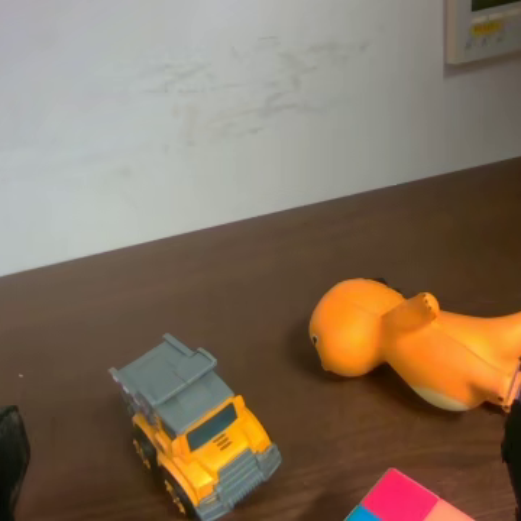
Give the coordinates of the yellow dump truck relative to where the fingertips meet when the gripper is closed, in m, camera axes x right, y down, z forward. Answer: [-0.028, 0.065, 0.161]
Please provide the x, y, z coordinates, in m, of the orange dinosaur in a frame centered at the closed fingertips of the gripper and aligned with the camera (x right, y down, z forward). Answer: [0.114, 0.019, 0.174]
